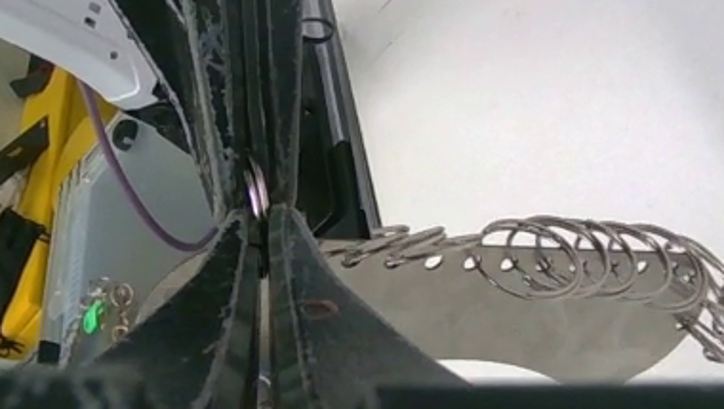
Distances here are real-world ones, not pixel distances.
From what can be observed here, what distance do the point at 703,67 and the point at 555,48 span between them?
0.313 feet

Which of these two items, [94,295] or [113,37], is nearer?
[113,37]

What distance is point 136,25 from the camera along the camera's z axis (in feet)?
0.572

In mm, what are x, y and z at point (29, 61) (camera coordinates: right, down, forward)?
(-1448, -618, 3411)

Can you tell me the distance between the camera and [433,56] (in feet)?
1.846

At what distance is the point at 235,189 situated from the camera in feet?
0.485

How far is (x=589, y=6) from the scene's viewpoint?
46.5cm

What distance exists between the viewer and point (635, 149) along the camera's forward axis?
41.2cm

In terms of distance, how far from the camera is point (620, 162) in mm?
416

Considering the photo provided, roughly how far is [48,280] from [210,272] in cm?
101.3

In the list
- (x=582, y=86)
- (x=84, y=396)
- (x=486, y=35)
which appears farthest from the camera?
(x=486, y=35)

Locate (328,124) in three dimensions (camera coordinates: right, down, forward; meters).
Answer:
(-0.027, -0.062, 0.629)

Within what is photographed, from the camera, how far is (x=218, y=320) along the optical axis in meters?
0.091

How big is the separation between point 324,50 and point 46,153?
2.407m

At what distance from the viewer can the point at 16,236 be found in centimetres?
260.1

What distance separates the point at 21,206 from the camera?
9.183 ft

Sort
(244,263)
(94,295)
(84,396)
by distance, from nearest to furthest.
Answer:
1. (84,396)
2. (244,263)
3. (94,295)

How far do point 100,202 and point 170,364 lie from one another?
37.68 inches

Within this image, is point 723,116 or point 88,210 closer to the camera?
point 723,116

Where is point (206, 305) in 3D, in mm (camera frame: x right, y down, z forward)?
(-18, 12, 96)

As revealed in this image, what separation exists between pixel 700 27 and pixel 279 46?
318 mm
